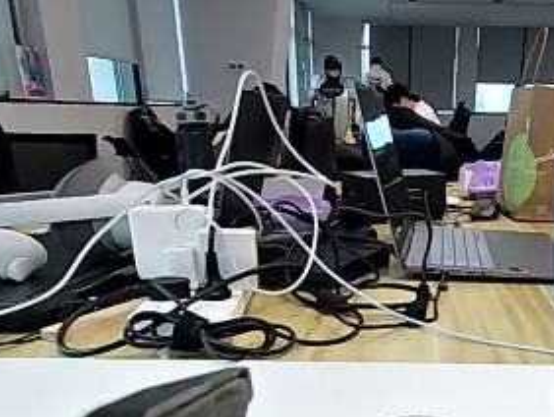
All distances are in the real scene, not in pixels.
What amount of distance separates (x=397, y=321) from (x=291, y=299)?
0.137 metres

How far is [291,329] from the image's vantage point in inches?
22.08

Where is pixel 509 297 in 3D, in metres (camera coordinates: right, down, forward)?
(0.268, 0.097, 0.658)

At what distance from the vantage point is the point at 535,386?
40.8cm

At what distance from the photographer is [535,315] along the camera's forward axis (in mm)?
589

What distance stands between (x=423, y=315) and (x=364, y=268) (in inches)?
8.26

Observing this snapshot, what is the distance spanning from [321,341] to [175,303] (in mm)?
135

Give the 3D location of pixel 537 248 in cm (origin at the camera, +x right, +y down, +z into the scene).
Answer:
(40.0, 5.3, 88.2)

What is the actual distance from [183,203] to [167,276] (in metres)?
0.078

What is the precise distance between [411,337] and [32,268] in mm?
419

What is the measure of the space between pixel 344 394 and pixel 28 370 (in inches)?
9.97

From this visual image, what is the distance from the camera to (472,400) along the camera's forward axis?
394 millimetres

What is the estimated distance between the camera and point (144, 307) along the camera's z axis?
60.6cm

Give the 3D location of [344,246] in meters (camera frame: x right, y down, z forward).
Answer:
(0.090, 0.050, 0.828)

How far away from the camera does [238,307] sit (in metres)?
0.608

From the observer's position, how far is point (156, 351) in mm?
543

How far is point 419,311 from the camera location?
1.972 ft

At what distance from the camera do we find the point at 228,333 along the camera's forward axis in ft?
1.793
